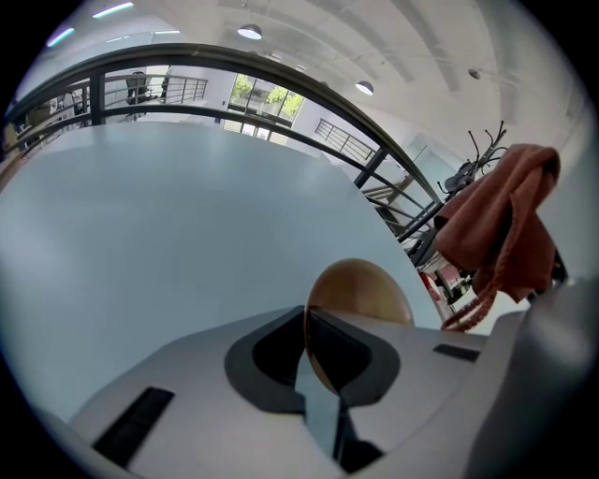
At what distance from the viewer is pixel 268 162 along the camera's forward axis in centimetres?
33.4

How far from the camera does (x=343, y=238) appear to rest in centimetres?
26.4

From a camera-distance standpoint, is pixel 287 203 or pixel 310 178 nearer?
pixel 287 203

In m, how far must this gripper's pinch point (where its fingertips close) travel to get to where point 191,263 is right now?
0.125

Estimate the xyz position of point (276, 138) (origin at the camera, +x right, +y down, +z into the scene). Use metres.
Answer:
(-1.259, -4.982, 6.190)

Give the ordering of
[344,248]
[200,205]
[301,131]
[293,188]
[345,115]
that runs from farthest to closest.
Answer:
[301,131] → [345,115] → [293,188] → [344,248] → [200,205]

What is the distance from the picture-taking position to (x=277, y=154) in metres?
0.390

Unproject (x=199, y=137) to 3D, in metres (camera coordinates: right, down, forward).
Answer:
(-0.276, -0.273, 0.283)

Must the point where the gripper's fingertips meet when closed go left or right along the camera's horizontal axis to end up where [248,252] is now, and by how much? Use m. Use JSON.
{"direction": "left", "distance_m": 0.072}

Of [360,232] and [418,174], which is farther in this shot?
[418,174]

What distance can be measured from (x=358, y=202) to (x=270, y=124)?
0.477 metres

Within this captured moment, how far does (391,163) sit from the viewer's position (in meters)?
2.652

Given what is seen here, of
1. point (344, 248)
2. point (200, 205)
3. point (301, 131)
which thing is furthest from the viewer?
point (301, 131)

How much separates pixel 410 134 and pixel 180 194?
5.115m

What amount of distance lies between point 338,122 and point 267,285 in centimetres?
721.0

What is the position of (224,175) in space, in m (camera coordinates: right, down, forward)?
(-0.144, -0.116, 0.231)

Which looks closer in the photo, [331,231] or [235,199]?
[235,199]

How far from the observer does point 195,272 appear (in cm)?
12.0

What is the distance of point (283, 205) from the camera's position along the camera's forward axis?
248 mm

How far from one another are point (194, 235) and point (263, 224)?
92mm

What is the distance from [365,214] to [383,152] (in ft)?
2.033

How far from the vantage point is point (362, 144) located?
167.57 inches

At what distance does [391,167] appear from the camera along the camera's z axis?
2.711m

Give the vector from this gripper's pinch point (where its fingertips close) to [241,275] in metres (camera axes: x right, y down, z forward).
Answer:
(-0.072, -0.013, 0.032)

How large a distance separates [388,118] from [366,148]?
1.266m

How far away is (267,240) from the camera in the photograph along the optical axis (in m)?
0.185
